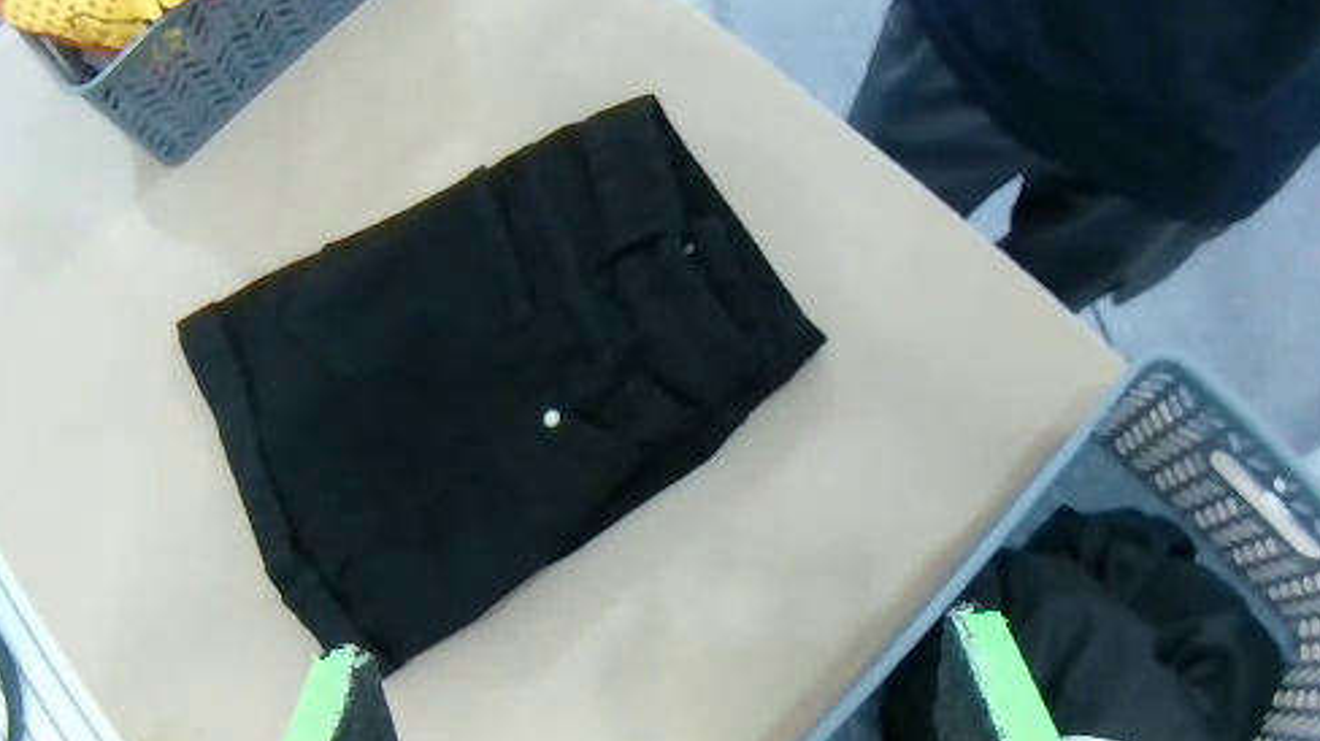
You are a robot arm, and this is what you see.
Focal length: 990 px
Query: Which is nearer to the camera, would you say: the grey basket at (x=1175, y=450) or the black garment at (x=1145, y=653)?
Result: The black garment
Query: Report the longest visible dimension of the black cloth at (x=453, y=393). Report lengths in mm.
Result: Approx. 326 mm
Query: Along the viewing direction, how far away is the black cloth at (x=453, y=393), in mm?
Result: Approx. 525 mm
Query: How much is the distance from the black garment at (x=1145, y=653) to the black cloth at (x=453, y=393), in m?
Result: Approx. 0.375 m
